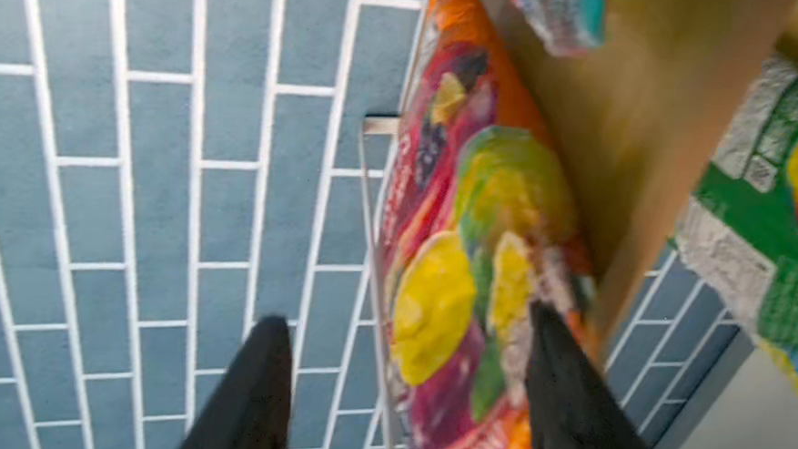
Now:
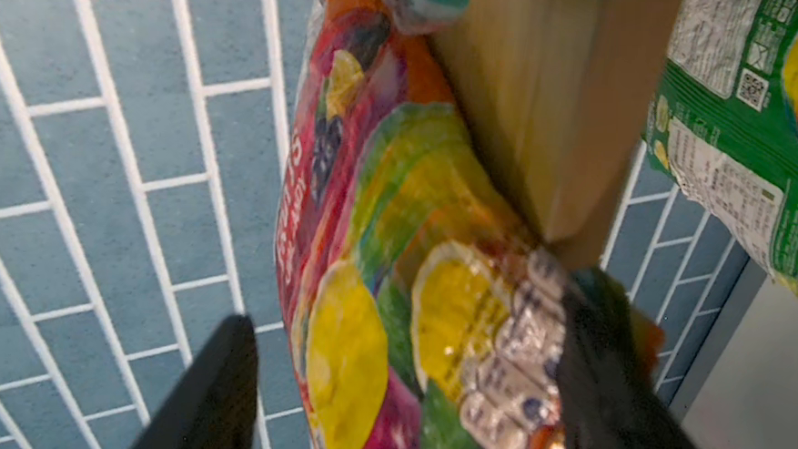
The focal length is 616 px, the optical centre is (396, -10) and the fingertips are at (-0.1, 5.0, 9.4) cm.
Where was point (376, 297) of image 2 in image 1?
[471, 261]
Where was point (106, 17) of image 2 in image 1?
[215, 7]
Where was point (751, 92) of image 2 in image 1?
[758, 176]
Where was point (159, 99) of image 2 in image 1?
[237, 88]
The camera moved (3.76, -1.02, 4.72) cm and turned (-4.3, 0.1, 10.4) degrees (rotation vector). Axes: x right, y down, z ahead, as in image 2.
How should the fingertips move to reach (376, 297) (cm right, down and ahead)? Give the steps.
In image 1: (471, 261)
Lens distortion: small
Without the rotation = (471, 261) rotated by (4.3, -0.1, -10.4) degrees = (510, 191)
Parallax in x = 510 − 376 = 134 px
Pixels from centre = 510 − 396 = 114 px
Depth = (focal length × move right − pixels from centre × move ahead) ÷ parallax = (616 × 3.76 − 114 × 4.72) ÷ 134 = (2316.16 − 538.08) ÷ 134 = 1778.08 ÷ 134 = 13.3 cm
Right of the camera ≈ -0.5 cm
Down from the camera ≈ 6.2 cm
From the fingertips = (right, down, depth) − fingertips = (-0.5, 6.2, 13.3) − (-0.1, 5.0, 9.4) = (-0.4, 1.2, 3.9) cm
Between the fingers? no
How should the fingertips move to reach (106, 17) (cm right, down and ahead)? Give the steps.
In image 1: (215, 7)
Lens distortion: small
Without the rotation = (215, 7) rotated by (4.3, -0.1, -10.4) degrees = (216, -7)
Parallax in x = 216 − 106 = 110 px
Pixels from centre = 216 − 396 = -180 px
Depth = (focal length × move right − pixels from centre × move ahead) ÷ parallax = (616 × 3.76 − (-180) × 4.72) ÷ 110 = (2316.16 − (-849.6)) ÷ 110 = 3165.76 ÷ 110 = 28.8 cm
Right of the camera = (x − centre x) × depth ÷ focal length = (106 − 396) × 28.8 ÷ 616 = -13.6 cm
Down from the camera = (y − centre y) × depth ÷ focal length = (17 − (-10)) × 28.8 ÷ 616 = 1.3 cm
From the fingertips = (right, down, depth) − fingertips = (-13.6, 1.3, 28.8) − (-0.1, 5.0, 9.4) = (-13.5, -3.7, 19.4) cm
Between the fingers? no
